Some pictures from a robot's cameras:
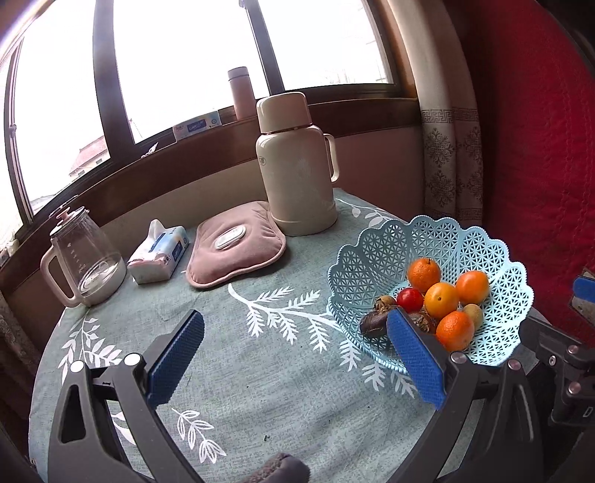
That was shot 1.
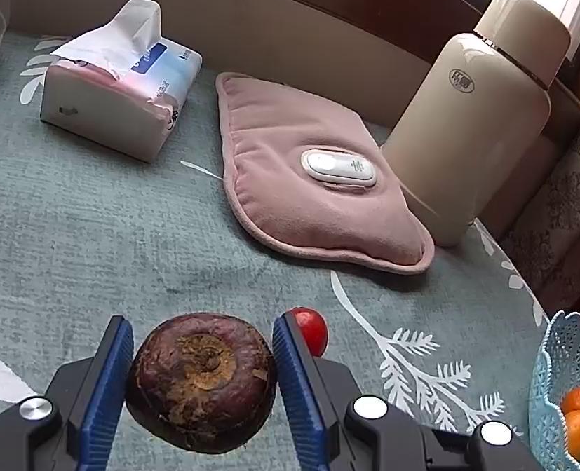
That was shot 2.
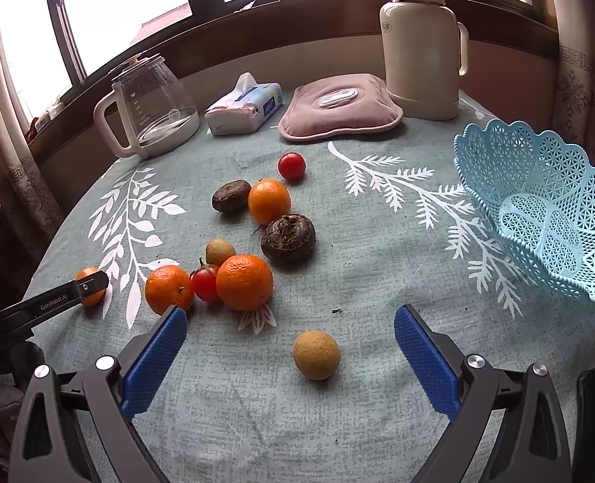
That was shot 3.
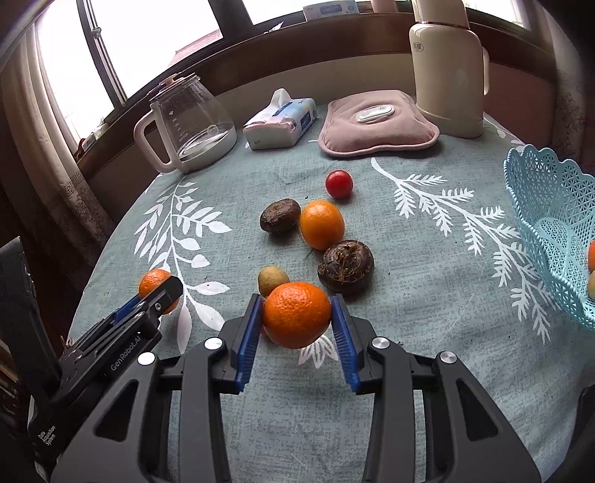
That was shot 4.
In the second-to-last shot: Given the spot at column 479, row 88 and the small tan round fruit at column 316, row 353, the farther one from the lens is the spot at column 479, row 88.
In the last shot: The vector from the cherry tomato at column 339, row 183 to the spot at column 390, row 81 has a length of 43 cm.
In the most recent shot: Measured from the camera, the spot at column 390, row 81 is 41 cm away.
